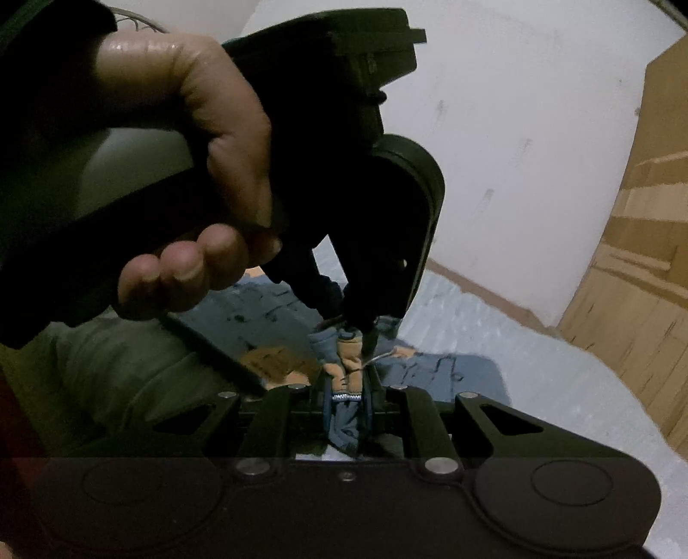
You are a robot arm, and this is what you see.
The camera depth at pixel (547, 165) is 1.18 metres.
The camera is separated from pixel (479, 179) by 1.30 metres.
The actual distance between pixel (547, 165) and pixel (479, 179) is close to 0.35 metres.
The 3D distance between pixel (493, 90) and pixel (386, 112) comes to 0.53 metres.
